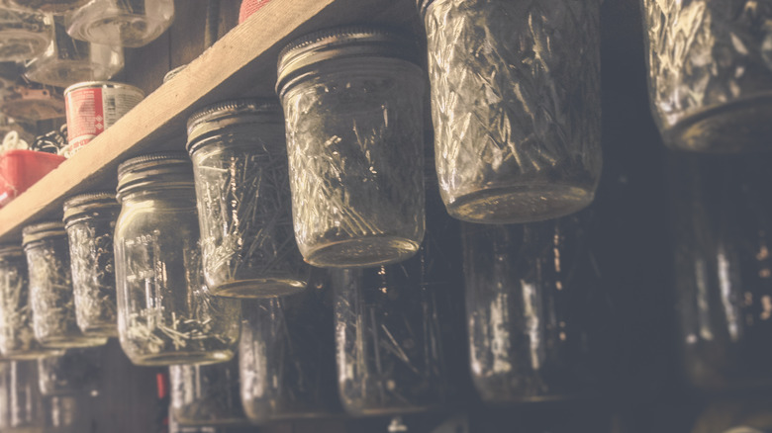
range delta point (x=79, y=263) minus the metal jar lid seen at (x=343, y=48):
25.3 cm
the glass container on shelf seen at (x=355, y=145) distance from viewpoint:
71.6 cm
more remote of the jar base seen at (x=521, y=204) and point (x=378, y=293):
point (x=378, y=293)
